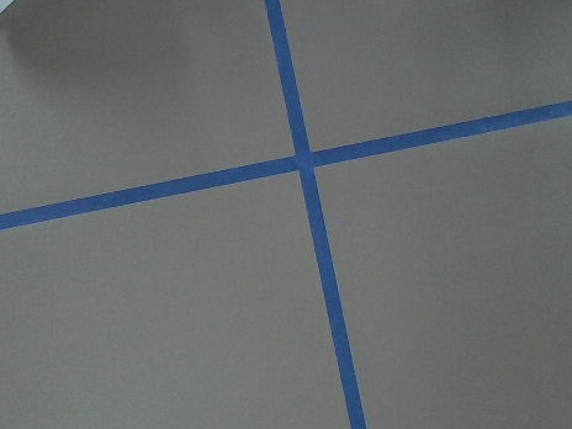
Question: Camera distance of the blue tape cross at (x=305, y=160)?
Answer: 378 millimetres.

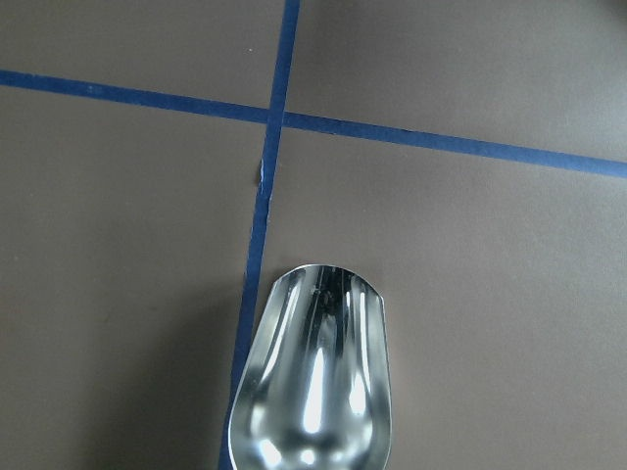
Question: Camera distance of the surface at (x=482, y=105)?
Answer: 303 millimetres.

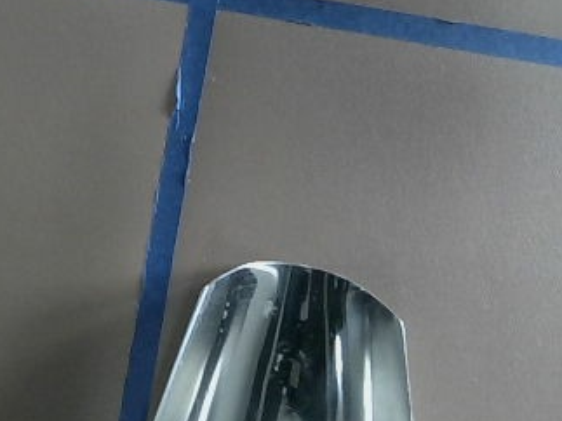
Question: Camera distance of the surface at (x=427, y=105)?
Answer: 302 millimetres.

